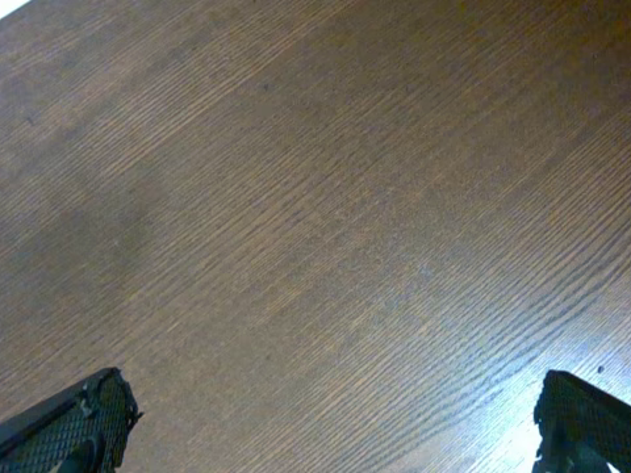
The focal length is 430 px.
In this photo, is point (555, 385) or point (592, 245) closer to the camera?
point (555, 385)

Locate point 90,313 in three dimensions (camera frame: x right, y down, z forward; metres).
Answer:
(-0.149, 0.051, 0.288)

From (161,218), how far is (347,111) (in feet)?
0.49

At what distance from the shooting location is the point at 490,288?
0.28m

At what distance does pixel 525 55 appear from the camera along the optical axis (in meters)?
0.30

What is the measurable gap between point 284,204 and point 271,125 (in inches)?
2.30

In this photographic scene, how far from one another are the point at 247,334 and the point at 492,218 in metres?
0.18

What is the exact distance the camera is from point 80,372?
0.28 metres

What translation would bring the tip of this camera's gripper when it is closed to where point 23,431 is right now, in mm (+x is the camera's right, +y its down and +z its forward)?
(-48, -5, -28)

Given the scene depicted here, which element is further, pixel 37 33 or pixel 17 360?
pixel 37 33

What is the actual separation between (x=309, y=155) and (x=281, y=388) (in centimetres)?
15.7

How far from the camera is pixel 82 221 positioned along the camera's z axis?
0.979 feet

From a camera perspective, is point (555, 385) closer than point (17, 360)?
Yes

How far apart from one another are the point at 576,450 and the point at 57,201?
0.33 m

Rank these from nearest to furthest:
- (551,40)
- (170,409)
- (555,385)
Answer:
1. (555,385)
2. (170,409)
3. (551,40)

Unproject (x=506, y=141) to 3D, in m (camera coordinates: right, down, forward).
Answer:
(0.135, -0.067, 0.294)

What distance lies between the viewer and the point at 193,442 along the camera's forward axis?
27.2 centimetres

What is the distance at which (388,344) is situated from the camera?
276 millimetres

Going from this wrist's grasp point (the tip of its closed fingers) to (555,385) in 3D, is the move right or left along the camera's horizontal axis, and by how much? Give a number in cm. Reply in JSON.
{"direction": "right", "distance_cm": 4.7}

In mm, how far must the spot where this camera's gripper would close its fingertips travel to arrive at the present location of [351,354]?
187

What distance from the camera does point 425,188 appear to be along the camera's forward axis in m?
0.29

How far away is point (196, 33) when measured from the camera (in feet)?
1.04

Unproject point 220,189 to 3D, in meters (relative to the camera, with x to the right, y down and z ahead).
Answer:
(-0.066, -0.032, 0.298)

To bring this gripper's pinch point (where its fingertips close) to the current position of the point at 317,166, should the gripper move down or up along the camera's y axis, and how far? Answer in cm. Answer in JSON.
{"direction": "up", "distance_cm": 8.3}

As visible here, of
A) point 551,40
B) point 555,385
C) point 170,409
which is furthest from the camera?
point 551,40

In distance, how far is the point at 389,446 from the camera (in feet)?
0.87

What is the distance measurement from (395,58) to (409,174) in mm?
88
